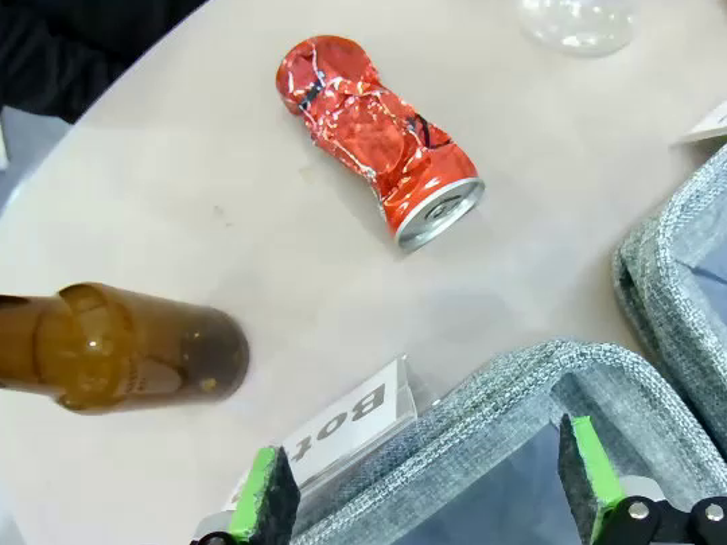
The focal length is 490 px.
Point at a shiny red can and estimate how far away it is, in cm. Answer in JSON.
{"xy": [377, 135], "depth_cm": 22.2}
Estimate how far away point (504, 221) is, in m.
0.25
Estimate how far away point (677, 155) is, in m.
0.24
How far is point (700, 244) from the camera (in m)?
0.21
